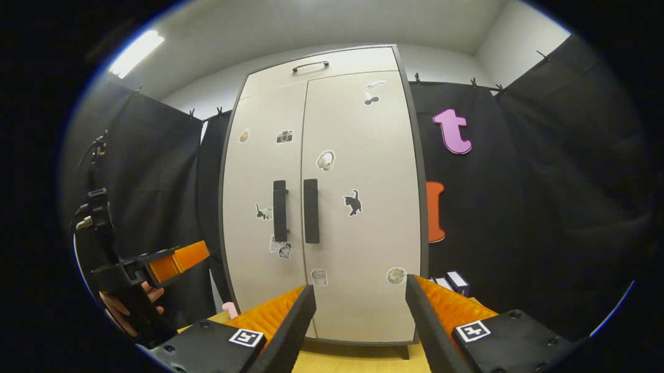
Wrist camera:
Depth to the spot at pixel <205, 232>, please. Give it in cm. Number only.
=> 78.9
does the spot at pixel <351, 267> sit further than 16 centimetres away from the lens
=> Yep
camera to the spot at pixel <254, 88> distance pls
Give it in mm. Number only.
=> 521
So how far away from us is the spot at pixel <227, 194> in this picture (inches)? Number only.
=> 17.4
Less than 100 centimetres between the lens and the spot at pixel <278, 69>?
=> Yep
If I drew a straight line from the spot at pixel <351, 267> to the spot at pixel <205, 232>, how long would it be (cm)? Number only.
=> 79.1
